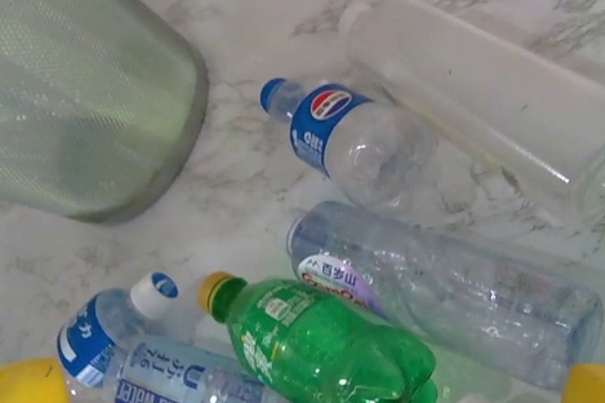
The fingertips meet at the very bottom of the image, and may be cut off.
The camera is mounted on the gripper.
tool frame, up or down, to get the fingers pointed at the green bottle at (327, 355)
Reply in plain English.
In the gripper's frame, pointing straight at the green bottle at (327, 355) requires the gripper to move down.

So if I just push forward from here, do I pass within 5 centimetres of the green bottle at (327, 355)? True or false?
false

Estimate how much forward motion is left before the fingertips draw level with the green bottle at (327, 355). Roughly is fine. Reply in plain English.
Along the tool axis, the green bottle at (327, 355) sits beyond the tool tip by 13 centimetres.

